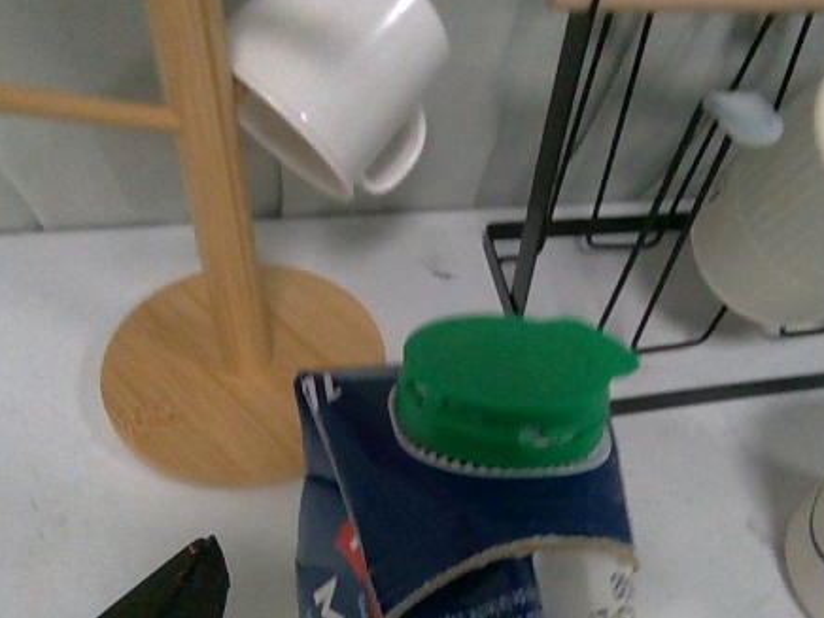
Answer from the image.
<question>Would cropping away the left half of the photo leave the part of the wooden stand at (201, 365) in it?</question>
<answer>No</answer>
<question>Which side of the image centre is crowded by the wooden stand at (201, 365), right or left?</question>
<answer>Left</answer>
